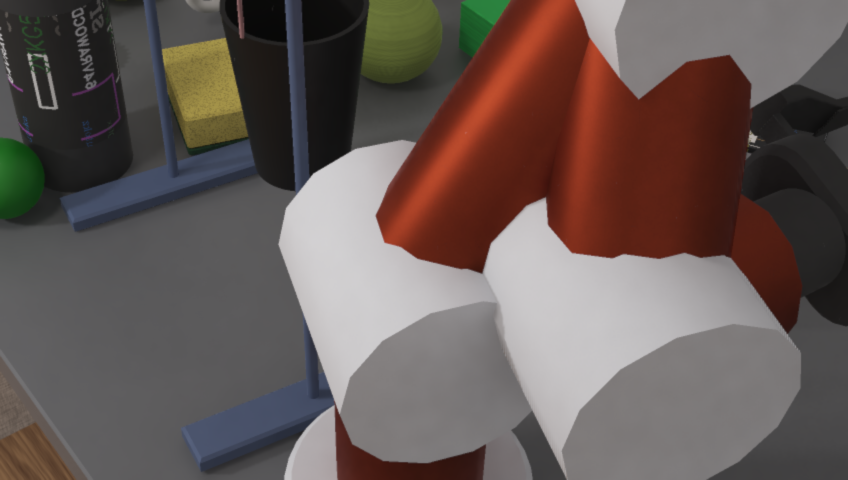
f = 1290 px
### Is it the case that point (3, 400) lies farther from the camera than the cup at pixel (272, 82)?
Yes.

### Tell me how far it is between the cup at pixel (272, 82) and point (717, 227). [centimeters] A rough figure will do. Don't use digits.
Twenty-eight centimetres.

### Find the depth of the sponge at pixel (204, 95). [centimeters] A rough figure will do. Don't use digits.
Ninety-seven centimetres.

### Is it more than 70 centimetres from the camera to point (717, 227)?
No.

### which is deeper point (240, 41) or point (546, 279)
Point (240, 41).

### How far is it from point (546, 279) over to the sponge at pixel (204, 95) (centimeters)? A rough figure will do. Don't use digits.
Fifty-one centimetres.

